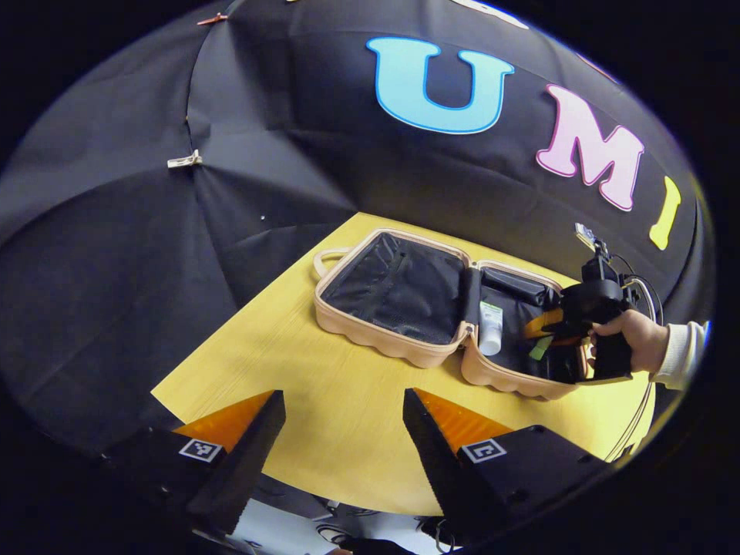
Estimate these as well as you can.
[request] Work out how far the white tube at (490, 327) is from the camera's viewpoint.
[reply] approximately 0.374 m
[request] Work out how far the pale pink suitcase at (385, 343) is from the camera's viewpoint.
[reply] approximately 0.331 m
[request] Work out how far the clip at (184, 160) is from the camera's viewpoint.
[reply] approximately 0.417 m
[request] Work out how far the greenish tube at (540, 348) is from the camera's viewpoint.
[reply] approximately 0.334 m
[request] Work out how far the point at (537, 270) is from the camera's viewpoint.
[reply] approximately 0.634 m
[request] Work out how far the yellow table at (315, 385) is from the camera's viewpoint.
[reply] approximately 0.295 m
